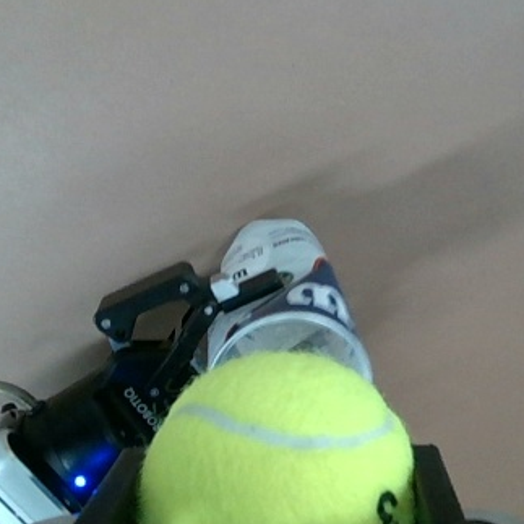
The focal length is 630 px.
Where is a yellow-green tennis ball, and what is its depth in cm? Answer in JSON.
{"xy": [279, 506], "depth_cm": 12.2}
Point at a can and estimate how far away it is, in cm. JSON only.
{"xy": [305, 317], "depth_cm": 30.9}
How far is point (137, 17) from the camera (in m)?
0.430
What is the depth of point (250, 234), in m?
0.455
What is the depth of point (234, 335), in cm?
32.4
